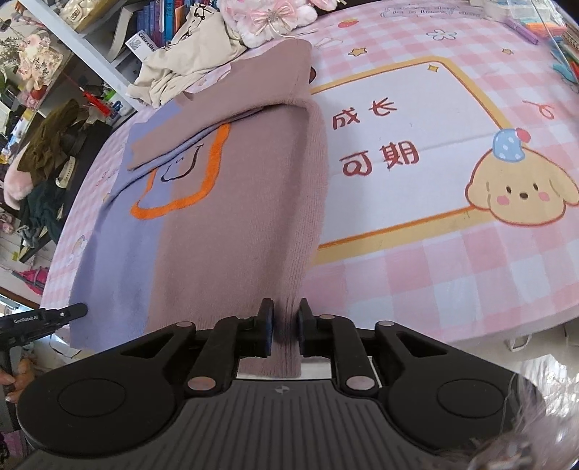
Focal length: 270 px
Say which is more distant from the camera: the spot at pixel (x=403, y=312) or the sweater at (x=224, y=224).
The sweater at (x=224, y=224).

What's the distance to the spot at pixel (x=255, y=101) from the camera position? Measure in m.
Around 0.251 m.

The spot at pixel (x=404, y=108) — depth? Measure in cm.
Around 20.2 cm.

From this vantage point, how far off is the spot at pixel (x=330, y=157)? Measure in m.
Around 0.208 m.

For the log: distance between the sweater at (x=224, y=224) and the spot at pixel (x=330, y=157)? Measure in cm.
Around 9.9 cm.

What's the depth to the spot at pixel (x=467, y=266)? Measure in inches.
Around 5.1 in.

